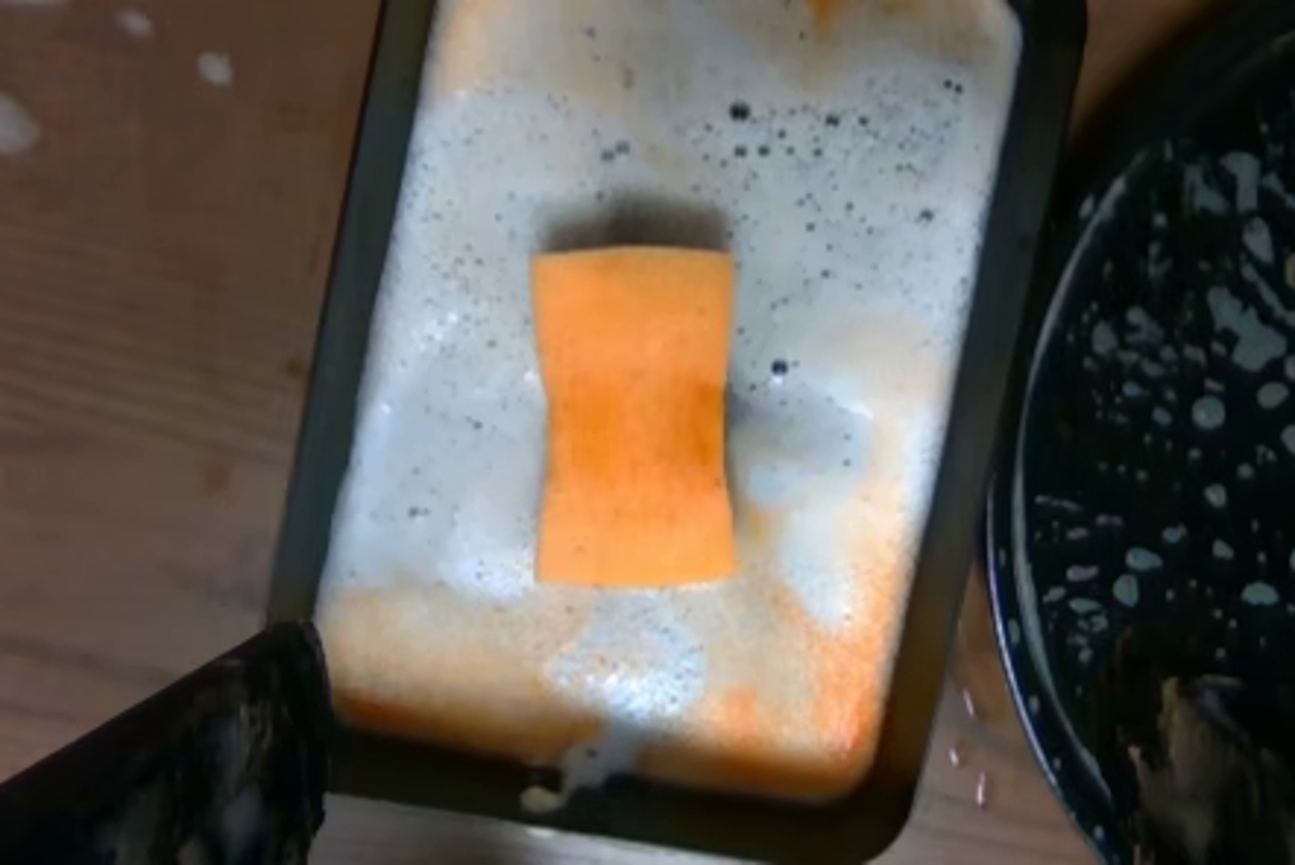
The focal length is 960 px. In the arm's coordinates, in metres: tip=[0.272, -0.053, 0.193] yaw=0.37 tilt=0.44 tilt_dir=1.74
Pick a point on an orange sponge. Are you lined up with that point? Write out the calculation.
Orange sponge: pixel (637, 414)
Spot straight below the gripper: (653, 441)
Offset right in the image ≈ -0.005 m
Offset up in the image ≈ 0.007 m
Image right, in the arm's axes = (cos(yaw), sin(yaw)) = (cos(0.37), sin(0.37)) = (0.932, 0.362)
Image up, in the arm's axes = (-sin(yaw), cos(yaw)) = (-0.362, 0.932)
Move = offset right · image right + offset up · image up = -0.005 · (0.932, 0.362) + 0.007 · (-0.362, 0.932) = (-0.007, 0.005) m
Goal = tip + move = (0.272, -0.053) + (-0.007, 0.005) = (0.265, -0.048) m
Length of the move = √((-0.007)² + 0.005²) = 0.009 m
Lined up (within 0.02 m)? 0.009 < 0.02, so yes
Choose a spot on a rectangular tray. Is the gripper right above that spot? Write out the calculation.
Rectangular tray: pixel (373, 338)
Spot straight below the gripper: (653, 441)
Offset right in the image ≈ -0.082 m
Offset up in the image ≈ 0.027 m
Image right, in the arm's axes = (cos(yaw), sin(yaw)) = (cos(0.37), sin(0.37)) = (0.932, 0.362)
Image up, in the arm's axes = (-sin(yaw), cos(yaw)) = (-0.362, 0.932)
Move = offset right · image right + offset up · image up = -0.082 · (0.932, 0.362) + 0.027 · (-0.362, 0.932) = (-0.086, -0.005) m
Goal = tip + move = (0.272, -0.053) + (-0.086, -0.005) = (0.186, -0.058) m
Length of the move = √((-0.086)² + (-0.005)²) = 0.086 m
Lined up (within 0.02 m)? 0.086 ≥ 0.02, so no
